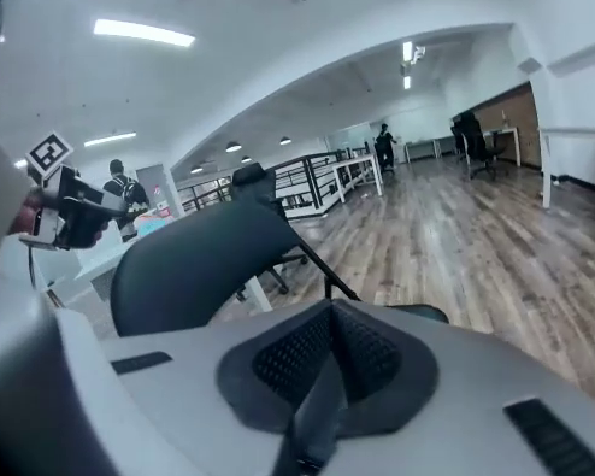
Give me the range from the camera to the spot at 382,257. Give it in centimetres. Around 134.2 centimetres.
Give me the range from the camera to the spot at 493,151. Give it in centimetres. Around 163.2 centimetres.
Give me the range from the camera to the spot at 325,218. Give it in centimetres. Around 277.6 centimetres.
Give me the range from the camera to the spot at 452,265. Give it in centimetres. Around 92.3 centimetres.
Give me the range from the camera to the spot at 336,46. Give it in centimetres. Around 162.9 centimetres.
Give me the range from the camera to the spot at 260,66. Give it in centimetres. Around 229.9 centimetres.
